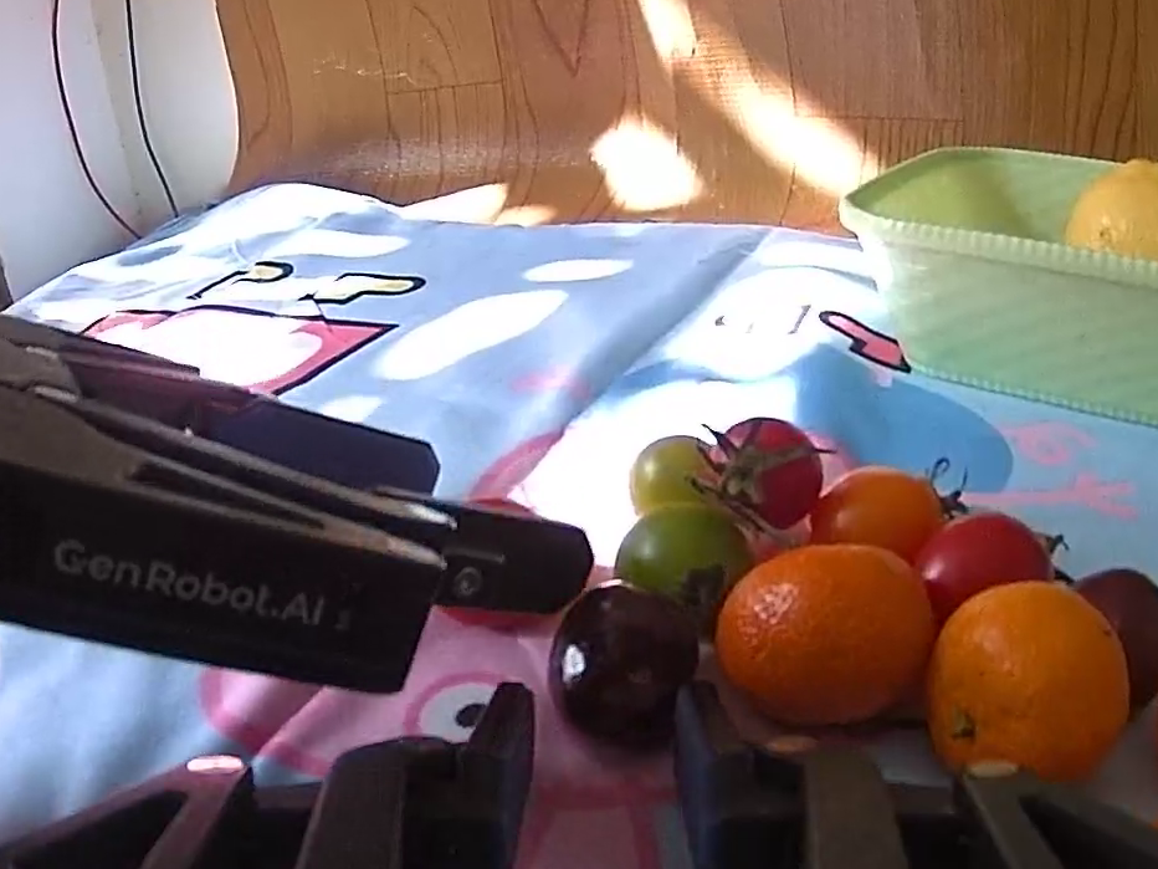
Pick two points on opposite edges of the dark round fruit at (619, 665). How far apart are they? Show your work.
Actual span ≈ 2.8 cm
Opposite edges: (592, 737), (647, 592)
Span in the image = √((647 - 592)² + (737 - 592)²) = 155 px
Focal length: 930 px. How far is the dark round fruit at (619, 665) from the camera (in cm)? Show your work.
Distance from the camera = focal length × actual span / span in the image = 930 × 2.8 / 155 = 16.8 cm
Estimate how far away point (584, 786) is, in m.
0.16
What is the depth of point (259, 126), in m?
0.60
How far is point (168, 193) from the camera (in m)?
0.66
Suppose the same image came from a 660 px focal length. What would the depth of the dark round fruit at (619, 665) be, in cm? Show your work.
Distance from the camera = focal length × actual span / span in the image = 660 × 2.8 / 155 = 11.9 cm
